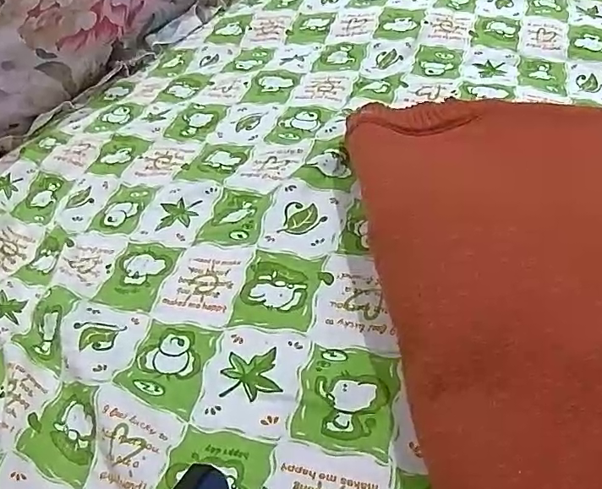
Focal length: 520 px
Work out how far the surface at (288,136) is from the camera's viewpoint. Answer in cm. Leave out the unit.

33.9

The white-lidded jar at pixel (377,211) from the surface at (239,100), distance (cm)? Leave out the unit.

not visible

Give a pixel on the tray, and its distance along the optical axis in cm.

tray not found

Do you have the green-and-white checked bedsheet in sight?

yes

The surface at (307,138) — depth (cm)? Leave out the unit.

33.2

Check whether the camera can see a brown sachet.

no

